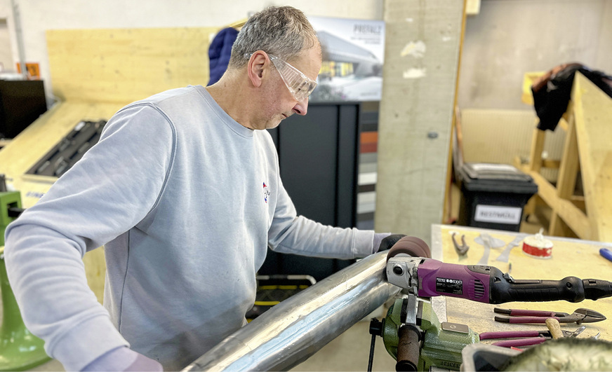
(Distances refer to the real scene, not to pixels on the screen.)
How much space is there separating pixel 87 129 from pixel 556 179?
5.32 m

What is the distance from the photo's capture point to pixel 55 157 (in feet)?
8.96

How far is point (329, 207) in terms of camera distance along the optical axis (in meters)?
2.42

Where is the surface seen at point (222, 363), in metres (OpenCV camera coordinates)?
(-0.14, 0.29, 0.66)

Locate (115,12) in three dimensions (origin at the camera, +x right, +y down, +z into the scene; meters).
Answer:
(-1.37, -1.24, 2.88)

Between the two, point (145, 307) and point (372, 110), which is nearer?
point (145, 307)

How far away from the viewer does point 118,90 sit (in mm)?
2998

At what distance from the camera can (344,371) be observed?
2182 mm

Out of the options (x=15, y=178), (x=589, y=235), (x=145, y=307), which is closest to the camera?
(x=145, y=307)

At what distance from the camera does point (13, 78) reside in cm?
297

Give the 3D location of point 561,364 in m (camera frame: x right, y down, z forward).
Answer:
(0.34, 0.24, 0.53)

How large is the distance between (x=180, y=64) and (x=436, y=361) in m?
2.61

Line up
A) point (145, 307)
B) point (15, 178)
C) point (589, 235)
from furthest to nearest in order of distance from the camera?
point (15, 178)
point (589, 235)
point (145, 307)

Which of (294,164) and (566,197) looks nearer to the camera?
(294,164)

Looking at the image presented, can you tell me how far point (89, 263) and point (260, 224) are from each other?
1732 millimetres

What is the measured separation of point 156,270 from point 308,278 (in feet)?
5.09

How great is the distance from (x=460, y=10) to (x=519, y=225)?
1357mm

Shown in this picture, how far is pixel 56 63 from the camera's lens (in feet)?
10.1

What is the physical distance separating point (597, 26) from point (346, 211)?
14.7ft

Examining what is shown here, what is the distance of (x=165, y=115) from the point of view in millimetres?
846

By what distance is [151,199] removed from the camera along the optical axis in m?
0.80

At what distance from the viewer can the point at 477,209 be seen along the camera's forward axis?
2549 millimetres

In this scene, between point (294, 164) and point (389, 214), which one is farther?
point (389, 214)
